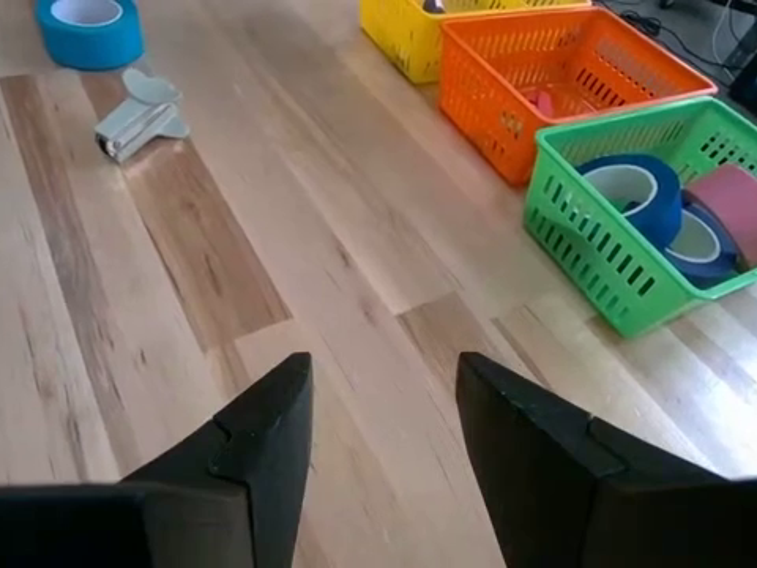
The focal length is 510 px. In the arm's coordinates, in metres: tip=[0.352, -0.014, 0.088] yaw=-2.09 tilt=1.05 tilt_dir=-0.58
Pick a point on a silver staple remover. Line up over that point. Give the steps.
Silver staple remover: at (139, 117)
Spot straight below the gripper: (345, 508)
Gap right in the picture ≈ -0.116 m
Gap up in the picture ≈ 0.187 m
Picture right, in the arm's axes = (cos(yaw), sin(yaw)) = (cos(-2.09), sin(-2.09)) = (-0.496, -0.868)
Picture up, in the arm's axes = (-sin(yaw), cos(yaw)) = (0.868, -0.496)
Move = gap right * picture right + gap up * picture up = -0.116 * (-0.496, -0.868) + 0.187 * (0.868, -0.496) = (0.220, 0.008) m
Target = tip + move = (0.352, -0.014) + (0.220, 0.008) = (0.572, -0.006) m
Length of the move = sqrt(0.220^2 + 0.008^2) = 0.220 m
Lined up before moving (within 0.02 m)? 0.220 >= 0.02, so no
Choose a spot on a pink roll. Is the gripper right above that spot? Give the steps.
Pink roll: at (743, 213)
Spot straight below the gripper: (345, 508)
Gap right in the picture ≈ 0.199 m
Gap up in the picture ≈ 0.137 m
Picture right, in the arm's axes = (cos(yaw), sin(yaw)) = (cos(-2.09), sin(-2.09)) = (-0.496, -0.868)
Picture up, in the arm's axes = (-sin(yaw), cos(yaw)) = (0.868, -0.496)
Move = gap right * picture right + gap up * picture up = 0.199 * (-0.496, -0.868) + 0.137 * (0.868, -0.496) = (0.020, -0.241) m
Target = tip + move = (0.352, -0.014) + (0.020, -0.241) = (0.372, -0.255) m
Length of the move = sqrt(0.020^2 + (-0.241)^2) = 0.242 m
Lined up (within 0.02 m)? 0.242 >= 0.02, so no
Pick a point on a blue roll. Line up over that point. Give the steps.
Blue roll: at (642, 188)
Spot straight below the gripper: (345, 508)
Gap right in the picture ≈ 0.154 m
Gap up in the picture ≈ 0.156 m
Picture right, in the arm's axes = (cos(yaw), sin(yaw)) = (cos(-2.09), sin(-2.09)) = (-0.496, -0.868)
Picture up, in the arm's axes = (-sin(yaw), cos(yaw)) = (0.868, -0.496)
Move = gap right * picture right + gap up * picture up = 0.154 * (-0.496, -0.868) + 0.156 * (0.868, -0.496) = (0.059, -0.211) m
Target = tip + move = (0.352, -0.014) + (0.059, -0.211) = (0.411, -0.225) m
Length of the move = sqrt(0.059^2 + (-0.211)^2) = 0.219 m
Lined up before moving (within 0.02 m)? 0.219 >= 0.02, so no
